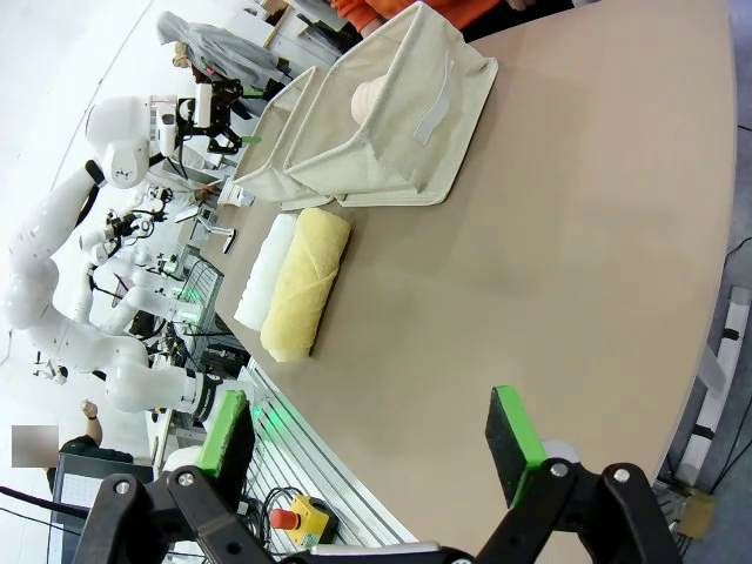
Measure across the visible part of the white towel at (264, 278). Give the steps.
Physical span ≈ 20.4 cm
Endpoints: (246, 325), (289, 214)
Apparent span = √((289 − 246)² + (325 − 214)²) = 119 px
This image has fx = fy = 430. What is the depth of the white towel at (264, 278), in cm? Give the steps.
Distance from the camera = focal length × physical span / apparent span = 430 × 20.4 / 119 = 73.7 cm
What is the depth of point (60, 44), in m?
2.940
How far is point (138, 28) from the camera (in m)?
3.330
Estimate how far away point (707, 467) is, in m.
0.717
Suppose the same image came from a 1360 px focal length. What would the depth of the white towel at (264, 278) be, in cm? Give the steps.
Distance from the camera = focal length × physical span / apparent span = 1360 × 20.4 / 119 = 233.1 cm
